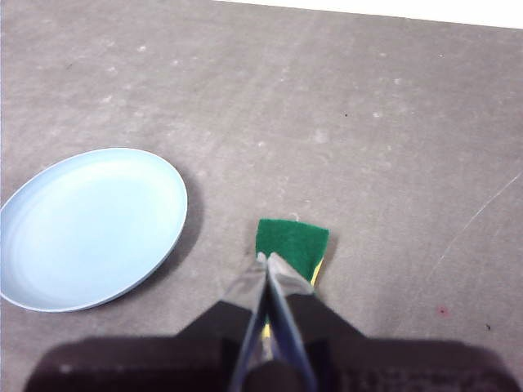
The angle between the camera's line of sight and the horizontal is 51°.
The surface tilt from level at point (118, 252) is 1°.
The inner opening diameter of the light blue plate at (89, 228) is 185 millimetres.
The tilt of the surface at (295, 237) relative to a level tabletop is 9°.
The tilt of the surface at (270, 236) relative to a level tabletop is 18°.
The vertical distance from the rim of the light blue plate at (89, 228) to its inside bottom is 22 millimetres.
